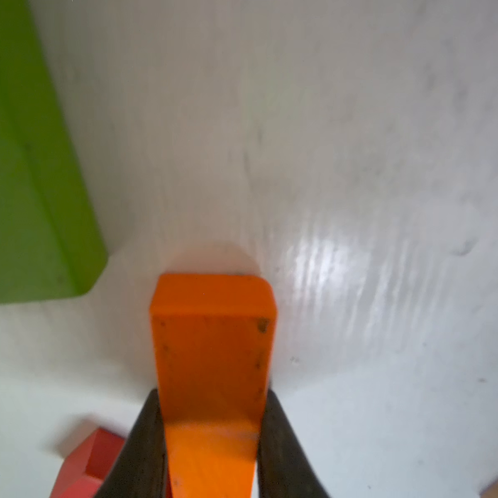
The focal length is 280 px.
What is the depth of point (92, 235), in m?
0.062
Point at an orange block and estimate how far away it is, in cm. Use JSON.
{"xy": [212, 313], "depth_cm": 6.0}
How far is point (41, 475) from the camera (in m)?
0.118
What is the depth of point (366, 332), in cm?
7.9
